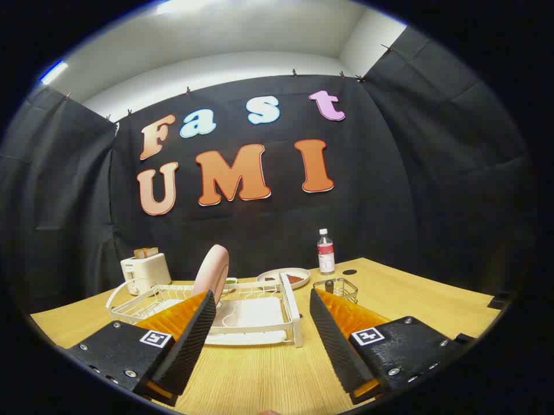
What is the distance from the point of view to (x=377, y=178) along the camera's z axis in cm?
89.4

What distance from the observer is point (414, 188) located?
811 millimetres

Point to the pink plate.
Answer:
[210,271]

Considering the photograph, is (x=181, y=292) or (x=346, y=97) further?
(x=346, y=97)

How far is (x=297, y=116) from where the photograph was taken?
0.95 m

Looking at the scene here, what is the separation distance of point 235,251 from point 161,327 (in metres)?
0.80

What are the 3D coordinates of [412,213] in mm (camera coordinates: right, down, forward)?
(755, 28, 852)

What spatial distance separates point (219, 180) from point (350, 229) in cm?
69.9

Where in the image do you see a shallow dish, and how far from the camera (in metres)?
(300, 274), 0.677 metres

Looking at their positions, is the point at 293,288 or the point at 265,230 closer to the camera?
the point at 293,288

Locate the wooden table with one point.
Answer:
[429, 300]

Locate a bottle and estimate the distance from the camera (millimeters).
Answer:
(326, 252), 665 millimeters

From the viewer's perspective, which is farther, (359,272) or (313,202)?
(313,202)

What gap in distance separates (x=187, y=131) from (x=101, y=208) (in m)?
0.76

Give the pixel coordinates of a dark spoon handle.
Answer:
[329,283]

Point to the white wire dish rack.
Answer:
[255, 311]

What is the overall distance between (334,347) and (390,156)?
111.5cm

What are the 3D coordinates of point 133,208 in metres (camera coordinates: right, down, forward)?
(-0.817, 0.000, 0.853)

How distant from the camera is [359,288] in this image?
46.9cm

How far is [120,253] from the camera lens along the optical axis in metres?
0.81

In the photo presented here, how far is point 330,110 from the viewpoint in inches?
37.85

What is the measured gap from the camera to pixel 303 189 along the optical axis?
2.940 feet

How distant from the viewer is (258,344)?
255mm
